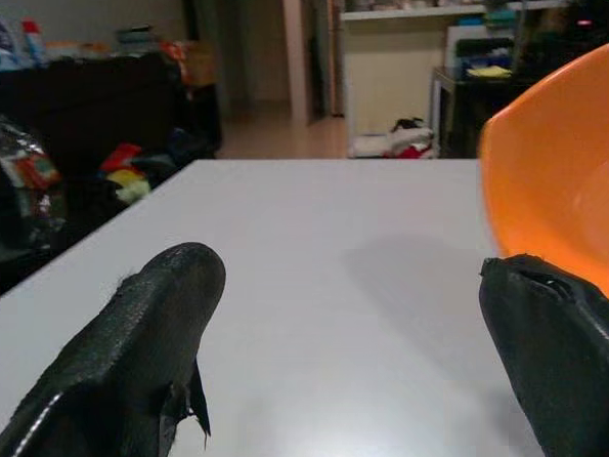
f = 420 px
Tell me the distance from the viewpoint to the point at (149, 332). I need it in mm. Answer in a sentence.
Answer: The estimated depth of the point at (149, 332) from the camera is 68 millimetres.
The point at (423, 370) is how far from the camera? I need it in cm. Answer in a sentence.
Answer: The point at (423, 370) appears at a camera distance of 28.1 centimetres.
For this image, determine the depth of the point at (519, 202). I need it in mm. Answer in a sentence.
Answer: The z-distance from the camera to the point at (519, 202) is 245 millimetres.
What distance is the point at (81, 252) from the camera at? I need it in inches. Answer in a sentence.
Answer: Seen from the camera, the point at (81, 252) lies at a depth of 19.1 inches.
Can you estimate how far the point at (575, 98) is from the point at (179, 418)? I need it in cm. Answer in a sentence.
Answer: In the real scene, the point at (179, 418) and the point at (575, 98) are separated by 27.3 centimetres, point to point.
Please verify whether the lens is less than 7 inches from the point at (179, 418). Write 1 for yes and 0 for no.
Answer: 1
